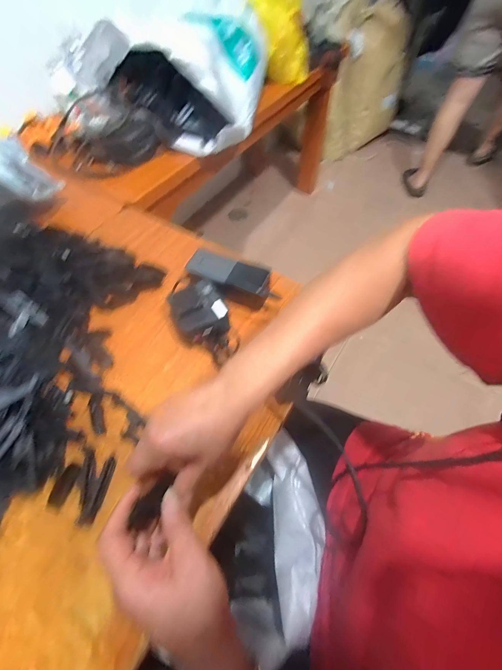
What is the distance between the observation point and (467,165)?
1784 millimetres

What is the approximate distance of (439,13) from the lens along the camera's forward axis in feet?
4.80

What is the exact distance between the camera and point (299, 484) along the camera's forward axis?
448 mm

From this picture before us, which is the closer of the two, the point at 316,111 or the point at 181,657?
the point at 181,657

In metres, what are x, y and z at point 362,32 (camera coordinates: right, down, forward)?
(0.556, -1.506, 1.515)

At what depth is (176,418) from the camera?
26.3 cm

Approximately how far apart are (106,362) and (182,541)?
0.27 meters

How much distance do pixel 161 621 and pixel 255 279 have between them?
1.288 ft

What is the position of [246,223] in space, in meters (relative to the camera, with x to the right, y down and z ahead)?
(-0.027, -0.609, 1.660)

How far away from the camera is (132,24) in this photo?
1.57m

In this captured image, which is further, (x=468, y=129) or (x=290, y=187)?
(x=468, y=129)

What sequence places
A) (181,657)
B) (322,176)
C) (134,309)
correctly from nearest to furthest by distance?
(181,657), (134,309), (322,176)

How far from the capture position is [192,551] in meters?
0.24

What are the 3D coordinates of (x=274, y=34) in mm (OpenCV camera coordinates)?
(71, -902, 913)

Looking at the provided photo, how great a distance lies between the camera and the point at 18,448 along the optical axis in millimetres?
344

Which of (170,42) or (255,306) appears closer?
(255,306)

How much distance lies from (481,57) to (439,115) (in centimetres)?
22.5

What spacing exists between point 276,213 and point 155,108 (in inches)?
39.70

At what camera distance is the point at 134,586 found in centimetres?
22.4

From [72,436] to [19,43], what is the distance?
2178mm

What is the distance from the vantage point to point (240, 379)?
27.8 cm

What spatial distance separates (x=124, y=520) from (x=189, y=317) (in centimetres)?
25.3

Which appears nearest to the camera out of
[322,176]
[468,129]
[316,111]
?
[316,111]
